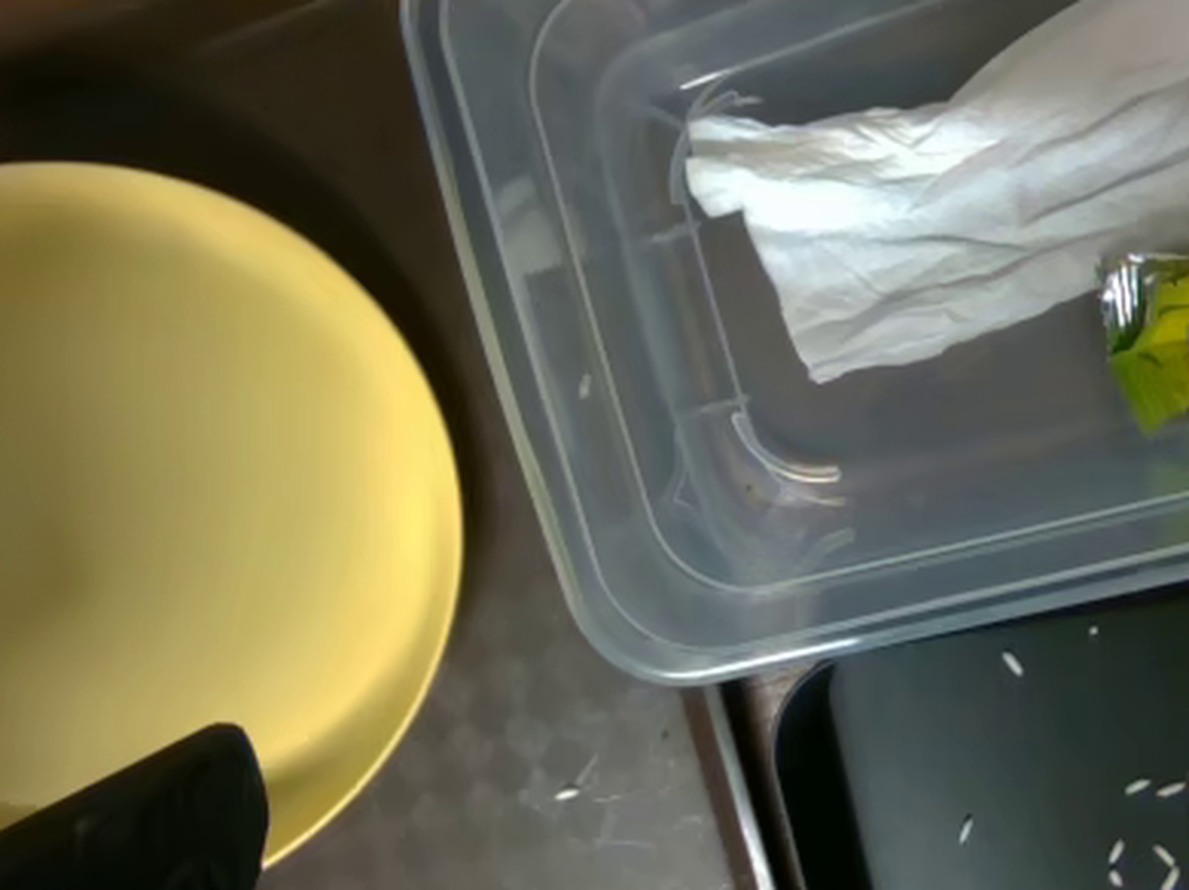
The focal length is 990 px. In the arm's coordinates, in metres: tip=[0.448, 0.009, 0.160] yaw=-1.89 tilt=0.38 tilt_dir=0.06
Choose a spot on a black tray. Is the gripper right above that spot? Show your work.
Black tray: pixel (925, 739)
Where the gripper would land: (799, 645)
Offset right in the image ≈ 0.024 m
Offset up in the image ≈ -0.051 m
Image right, in the arm's axes = (cos(yaw), sin(yaw)) = (cos(-1.89), sin(-1.89)) = (-0.314, -0.949)
Image up, in the arm's axes = (-sin(yaw), cos(yaw)) = (0.949, -0.314)
Move = offset right × image right + offset up × image up = 0.024 × (-0.314, -0.949) + (-0.051) × (0.949, -0.314) = (-0.056, -0.007) m
Goal = tip + move = (0.448, 0.009) + (-0.056, -0.007) = (0.392, 0.002) m
Distance to move = √((-0.056)² + (-0.007)²) = 0.056 m
Lined up (within 0.02 m)? 0.056 ≥ 0.02, so no
